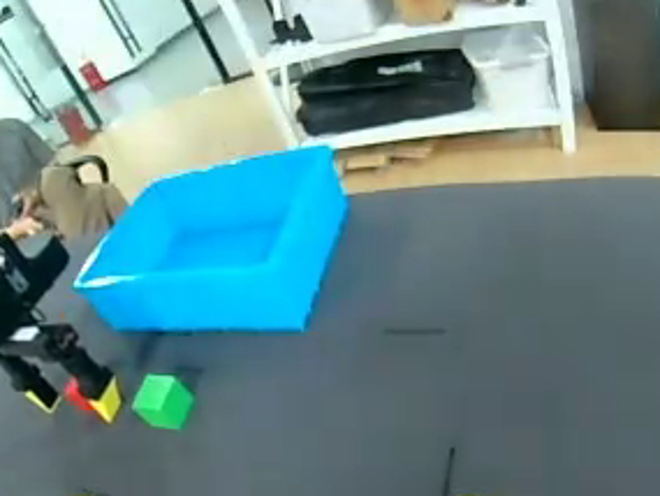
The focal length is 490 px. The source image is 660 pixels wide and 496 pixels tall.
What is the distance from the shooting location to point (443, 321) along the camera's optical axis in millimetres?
345

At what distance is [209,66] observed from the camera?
365.8cm

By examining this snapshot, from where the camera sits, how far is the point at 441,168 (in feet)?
5.938

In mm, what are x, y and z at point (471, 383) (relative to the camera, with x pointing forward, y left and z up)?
(298, -92, -84)

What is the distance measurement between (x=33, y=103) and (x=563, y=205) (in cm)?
457.2

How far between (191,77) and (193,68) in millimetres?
85

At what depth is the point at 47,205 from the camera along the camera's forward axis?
1463 mm

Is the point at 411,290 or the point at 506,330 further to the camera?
the point at 411,290

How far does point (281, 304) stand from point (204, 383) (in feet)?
0.303

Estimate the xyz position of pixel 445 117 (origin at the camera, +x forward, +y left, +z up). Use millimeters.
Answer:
(1802, -441, 510)

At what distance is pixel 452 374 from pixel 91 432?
1.007 ft

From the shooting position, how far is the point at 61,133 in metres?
3.952

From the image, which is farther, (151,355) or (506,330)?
(151,355)

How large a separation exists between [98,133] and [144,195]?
13.801 feet

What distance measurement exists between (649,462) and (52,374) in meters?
0.540

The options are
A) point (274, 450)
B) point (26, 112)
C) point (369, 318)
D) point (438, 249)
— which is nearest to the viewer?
point (274, 450)

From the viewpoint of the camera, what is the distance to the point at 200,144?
9.122ft

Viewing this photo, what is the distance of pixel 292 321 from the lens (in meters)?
0.375

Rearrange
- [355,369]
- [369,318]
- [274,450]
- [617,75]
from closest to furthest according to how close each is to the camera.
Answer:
[274,450]
[355,369]
[369,318]
[617,75]

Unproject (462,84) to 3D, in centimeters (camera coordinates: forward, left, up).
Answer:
(172.7, -49.2, 62.4)

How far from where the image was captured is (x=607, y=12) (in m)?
1.398

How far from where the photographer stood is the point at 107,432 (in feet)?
1.201
